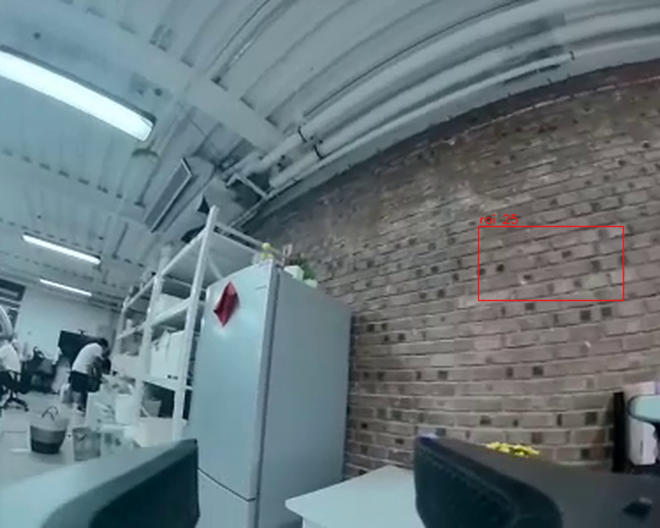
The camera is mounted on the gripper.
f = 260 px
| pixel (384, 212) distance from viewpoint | 5 feet. |
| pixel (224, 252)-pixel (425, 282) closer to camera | Pixel (425, 282). |
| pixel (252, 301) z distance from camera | 3 feet. |
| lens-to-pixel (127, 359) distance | 7 feet. |
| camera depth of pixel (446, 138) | 5 feet. |
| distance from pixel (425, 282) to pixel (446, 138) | 3 feet. |
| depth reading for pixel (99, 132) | 6 feet. |
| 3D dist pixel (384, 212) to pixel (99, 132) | 9 feet. |
